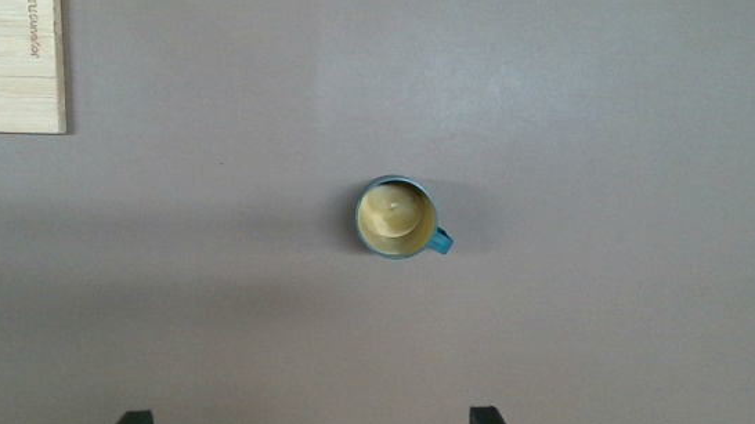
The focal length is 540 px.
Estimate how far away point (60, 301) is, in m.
0.660
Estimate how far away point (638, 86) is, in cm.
59.6
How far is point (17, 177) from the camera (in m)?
0.637
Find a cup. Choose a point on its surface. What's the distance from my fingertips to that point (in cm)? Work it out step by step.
Where the fingertips would meet: at (315, 416), depth ≈ 16.4 cm
Cup: at (397, 218), depth ≈ 60.9 cm
Forward = object depth - fingertip depth = 60.9 - 16.4 = 44.5 cm
Right of the fingertips ≈ 6.4 cm
Down from the fingertips ≈ -6.3 cm
Distance = √(forward² + right² + down²) = √(44.5² + 6.4² + (-6.3)²) = 45.4 cm
